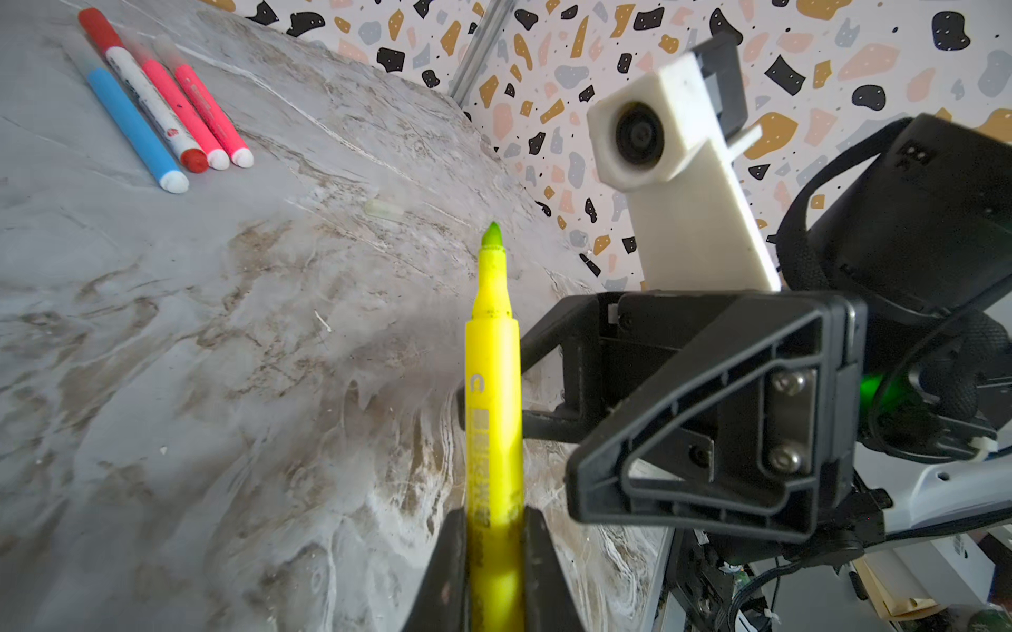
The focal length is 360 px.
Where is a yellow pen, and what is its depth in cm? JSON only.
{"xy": [493, 410], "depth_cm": 9.1}
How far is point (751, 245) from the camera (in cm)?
11.9
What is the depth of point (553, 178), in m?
0.70
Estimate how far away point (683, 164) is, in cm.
11.9
